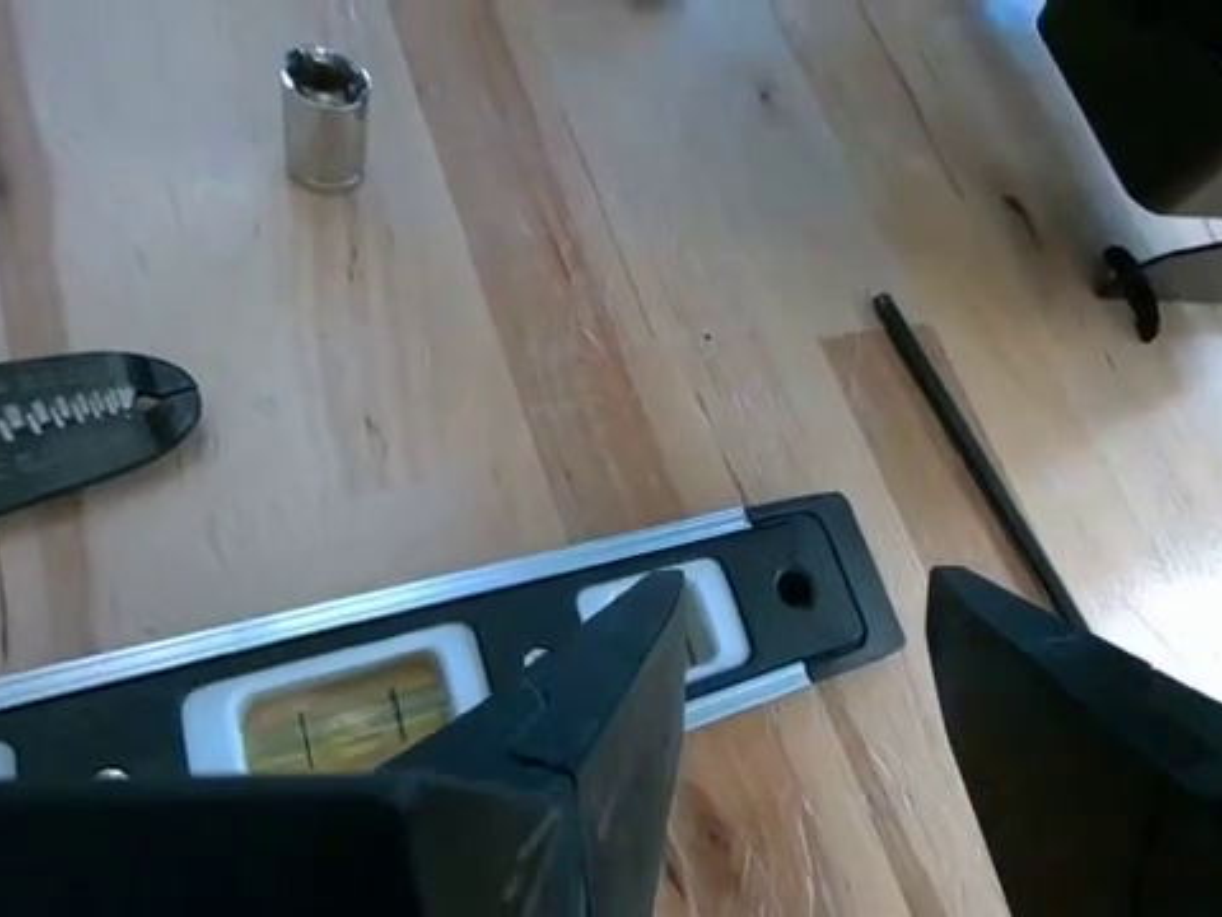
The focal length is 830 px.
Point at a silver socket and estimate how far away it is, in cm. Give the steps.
Location: (322, 77)
Opposite edges: (283, 119), (365, 119)
Span in pixels = 365 - 283 = 82 px
Actual span ≈ 1.6 cm
Distance from the camera = focal length · actual span / span in pixels = 830 · 1.6 / 82 = 16.2 cm
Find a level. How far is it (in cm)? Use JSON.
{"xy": [294, 691], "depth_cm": 13.2}
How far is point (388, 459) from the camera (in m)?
0.17
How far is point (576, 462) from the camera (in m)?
0.18
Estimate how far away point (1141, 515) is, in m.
0.26
